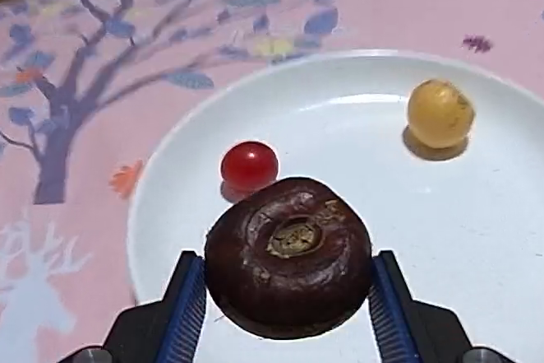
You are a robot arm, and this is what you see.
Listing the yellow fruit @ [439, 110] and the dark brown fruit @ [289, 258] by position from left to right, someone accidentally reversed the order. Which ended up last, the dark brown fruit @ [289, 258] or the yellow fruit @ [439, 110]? the dark brown fruit
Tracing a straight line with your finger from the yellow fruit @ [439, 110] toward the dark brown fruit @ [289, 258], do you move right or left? left
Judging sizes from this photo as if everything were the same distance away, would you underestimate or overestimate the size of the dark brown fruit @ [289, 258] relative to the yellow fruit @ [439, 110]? overestimate
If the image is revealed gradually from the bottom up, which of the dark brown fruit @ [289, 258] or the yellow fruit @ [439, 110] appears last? the yellow fruit
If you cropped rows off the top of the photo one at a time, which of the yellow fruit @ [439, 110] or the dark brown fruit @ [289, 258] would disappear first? the yellow fruit
